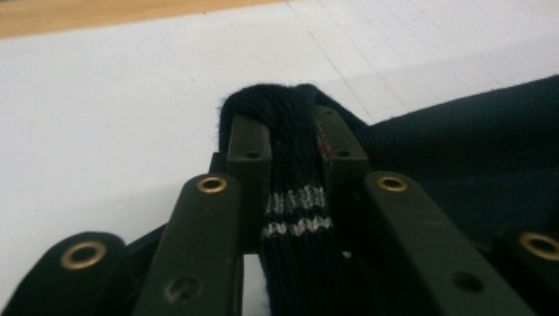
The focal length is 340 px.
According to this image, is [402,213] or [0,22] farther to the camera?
[0,22]

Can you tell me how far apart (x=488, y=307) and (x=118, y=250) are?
0.060m

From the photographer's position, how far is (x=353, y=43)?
0.292 metres

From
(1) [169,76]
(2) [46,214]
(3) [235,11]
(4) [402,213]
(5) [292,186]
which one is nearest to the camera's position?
(4) [402,213]

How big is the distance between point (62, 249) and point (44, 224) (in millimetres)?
141

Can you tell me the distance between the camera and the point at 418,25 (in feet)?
1.042

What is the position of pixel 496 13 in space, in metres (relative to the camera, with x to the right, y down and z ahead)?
(0.215, -0.144, 0.345)

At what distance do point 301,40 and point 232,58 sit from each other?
0.210 feet

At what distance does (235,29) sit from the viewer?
11.39 inches

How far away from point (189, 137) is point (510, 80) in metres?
0.258

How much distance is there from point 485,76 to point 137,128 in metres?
0.271

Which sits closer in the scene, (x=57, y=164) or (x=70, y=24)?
(x=57, y=164)

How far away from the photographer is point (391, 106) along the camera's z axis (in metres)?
0.250

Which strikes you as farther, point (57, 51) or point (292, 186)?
point (57, 51)

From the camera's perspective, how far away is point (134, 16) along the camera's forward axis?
31.4cm

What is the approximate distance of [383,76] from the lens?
0.269 meters

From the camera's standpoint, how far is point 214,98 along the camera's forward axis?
23.8 centimetres

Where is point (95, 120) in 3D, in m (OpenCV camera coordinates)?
(-0.120, -0.025, 0.217)

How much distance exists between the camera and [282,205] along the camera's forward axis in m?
0.091

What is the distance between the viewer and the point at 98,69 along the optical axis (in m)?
0.245

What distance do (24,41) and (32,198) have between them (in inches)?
5.94

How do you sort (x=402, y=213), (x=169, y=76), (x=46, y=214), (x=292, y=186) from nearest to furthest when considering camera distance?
(x=402, y=213), (x=292, y=186), (x=46, y=214), (x=169, y=76)

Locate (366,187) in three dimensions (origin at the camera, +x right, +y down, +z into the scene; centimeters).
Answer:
(2.0, 0.7, 7.9)
